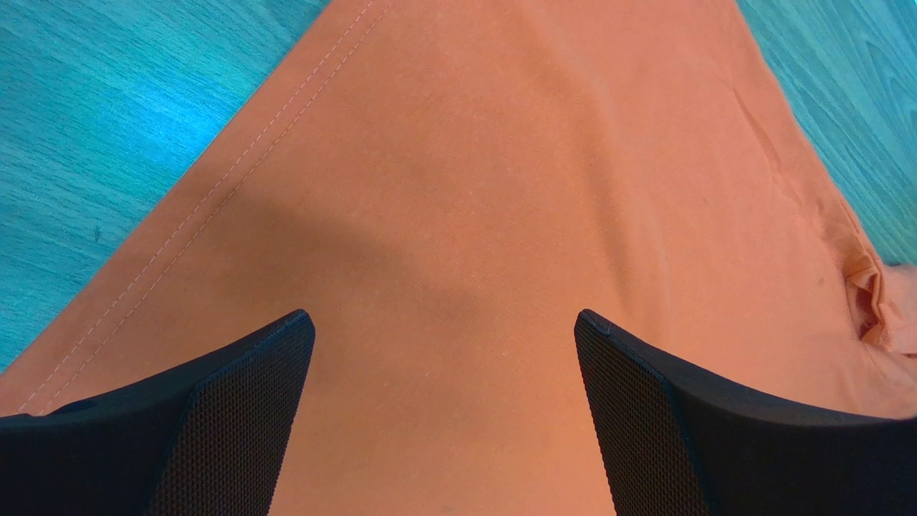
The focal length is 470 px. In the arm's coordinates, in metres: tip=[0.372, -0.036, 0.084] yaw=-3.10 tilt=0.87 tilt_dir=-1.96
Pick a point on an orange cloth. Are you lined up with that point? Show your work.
Orange cloth: at (498, 163)
Spot straight below the gripper: (380, 292)
Gap right in the picture: about 0.060 m
Gap up in the picture: about 0.060 m
Picture right, in the arm's axes = (cos(yaw), sin(yaw)) = (cos(-3.10), sin(-3.10)) = (-0.999, -0.042)
Picture up, in the arm's axes = (-sin(yaw), cos(yaw)) = (0.042, -0.999)
Move = gap right * picture right + gap up * picture up = 0.060 * (-0.999, -0.042) + 0.060 * (0.042, -0.999) = (-0.057, -0.062) m
Goal = tip + move = (0.372, -0.036) + (-0.057, -0.062) = (0.315, -0.098) m
Distance to move = sqrt((-0.057)^2 + (-0.062)^2) = 0.084 m
Lined up (within 0.02 m)? 0.084 >= 0.02, so no
